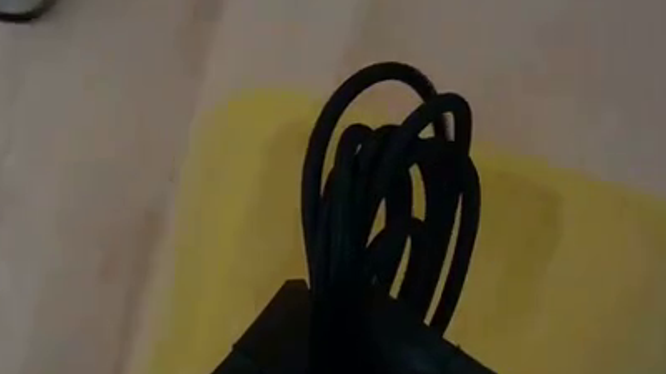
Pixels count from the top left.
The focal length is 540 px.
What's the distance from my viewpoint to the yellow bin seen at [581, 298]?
Around 8.0 inches.
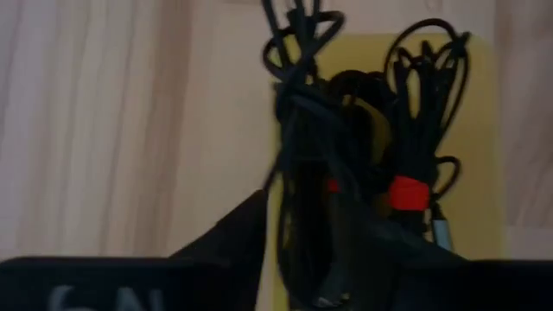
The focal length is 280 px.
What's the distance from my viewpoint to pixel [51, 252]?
Around 8.5 inches.
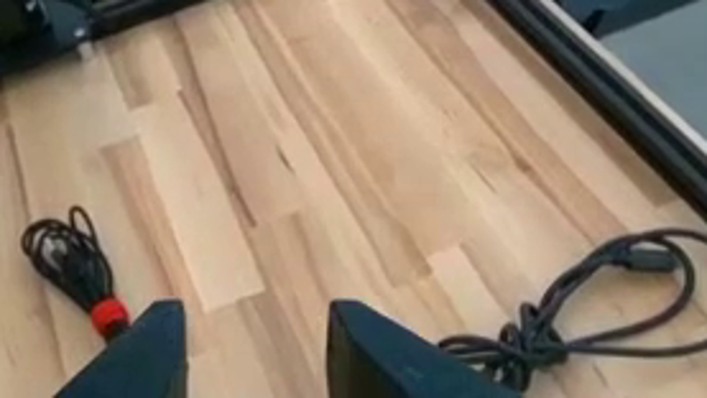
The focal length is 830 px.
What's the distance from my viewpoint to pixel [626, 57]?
Around 74.3 inches.
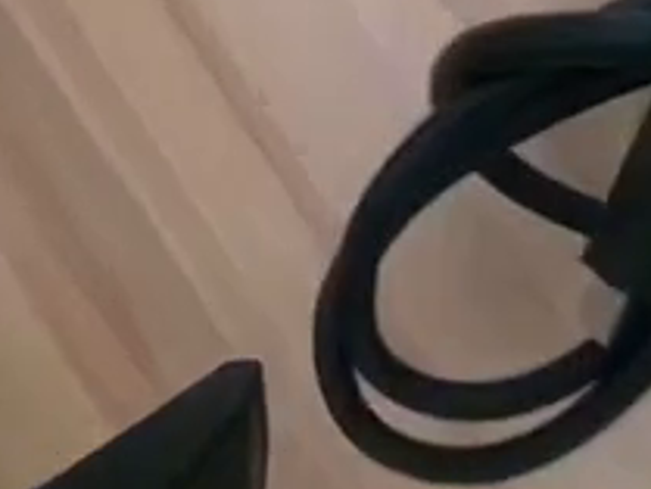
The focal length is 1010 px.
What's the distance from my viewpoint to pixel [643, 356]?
Around 4.8 inches.
